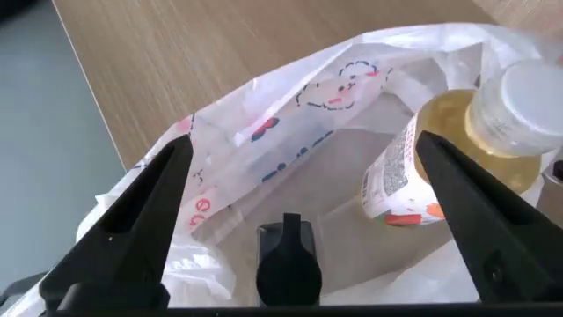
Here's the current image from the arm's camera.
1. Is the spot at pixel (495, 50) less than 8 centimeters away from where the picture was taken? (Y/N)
N.
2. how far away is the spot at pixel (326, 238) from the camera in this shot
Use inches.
10.1 inches.
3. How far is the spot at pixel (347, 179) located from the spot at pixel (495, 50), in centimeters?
15.0 centimeters.
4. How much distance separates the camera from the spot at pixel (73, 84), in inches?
43.9 inches.
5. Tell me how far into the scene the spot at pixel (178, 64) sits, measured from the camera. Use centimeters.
33.1 centimeters.
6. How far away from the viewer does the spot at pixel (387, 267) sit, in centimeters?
23.8 centimeters.
